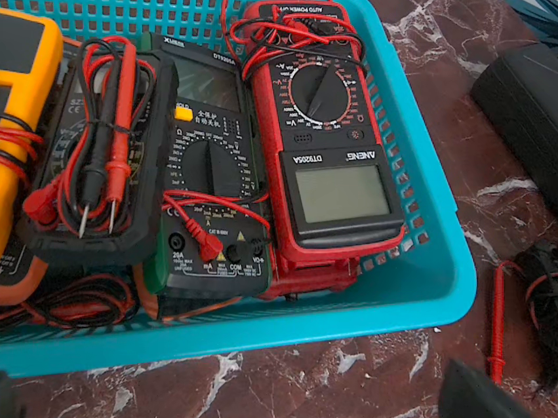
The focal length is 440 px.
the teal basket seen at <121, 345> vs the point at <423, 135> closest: teal basket seen at <121, 345>
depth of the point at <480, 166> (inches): 19.1
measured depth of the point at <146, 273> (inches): 9.7
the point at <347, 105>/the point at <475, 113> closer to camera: point at <347, 105>
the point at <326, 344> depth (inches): 14.2
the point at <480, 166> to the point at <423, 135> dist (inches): 7.4
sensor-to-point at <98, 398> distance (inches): 11.6
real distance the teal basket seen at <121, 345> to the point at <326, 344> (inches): 7.3
